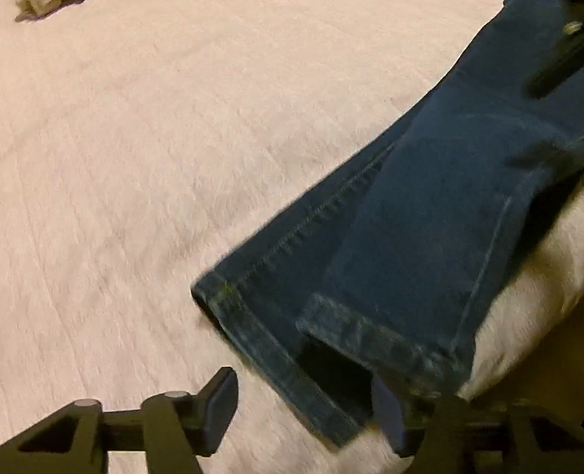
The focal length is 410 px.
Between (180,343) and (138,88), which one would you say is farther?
(138,88)

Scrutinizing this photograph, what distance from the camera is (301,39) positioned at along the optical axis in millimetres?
449

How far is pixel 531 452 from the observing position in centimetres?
6.4

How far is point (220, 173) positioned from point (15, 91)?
1.162 feet

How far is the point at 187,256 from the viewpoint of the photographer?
0.939ft

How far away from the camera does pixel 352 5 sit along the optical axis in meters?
0.507

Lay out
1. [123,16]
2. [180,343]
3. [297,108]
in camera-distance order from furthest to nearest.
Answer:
[123,16] → [297,108] → [180,343]

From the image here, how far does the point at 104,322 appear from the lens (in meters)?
0.259

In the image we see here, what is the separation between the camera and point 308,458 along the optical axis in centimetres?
21.5

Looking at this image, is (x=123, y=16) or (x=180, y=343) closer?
(x=180, y=343)

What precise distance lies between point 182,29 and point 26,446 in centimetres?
52.3

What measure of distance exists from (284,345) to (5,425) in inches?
8.18

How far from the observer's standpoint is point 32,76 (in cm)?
44.6

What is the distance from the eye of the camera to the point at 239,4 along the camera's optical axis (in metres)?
0.511

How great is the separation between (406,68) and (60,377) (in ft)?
1.425

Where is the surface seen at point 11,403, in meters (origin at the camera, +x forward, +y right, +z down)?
(0.223, -0.200, 0.107)

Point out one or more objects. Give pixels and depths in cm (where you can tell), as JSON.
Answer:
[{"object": "jeans", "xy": [428, 214]}, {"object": "pale pink bedspread", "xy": [123, 175], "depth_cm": 33.3}]

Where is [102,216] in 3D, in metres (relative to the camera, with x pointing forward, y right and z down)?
(0.307, -0.152, -0.020)
